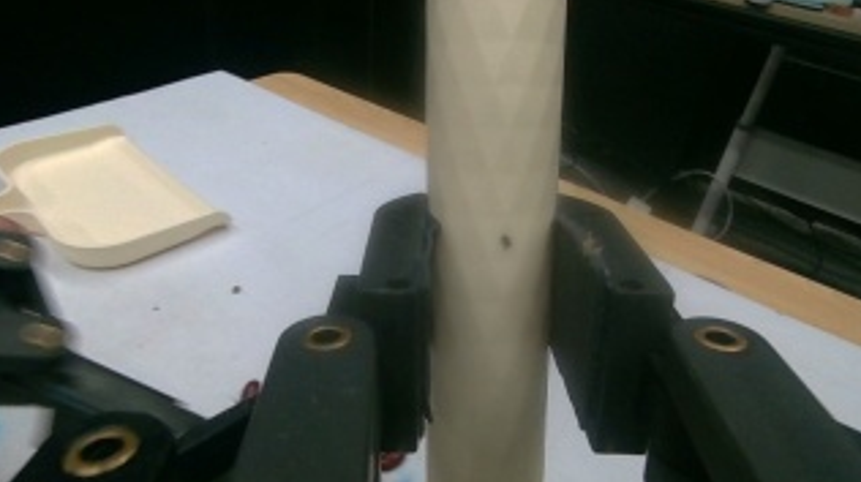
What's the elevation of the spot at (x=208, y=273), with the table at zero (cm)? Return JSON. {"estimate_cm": 0.0}
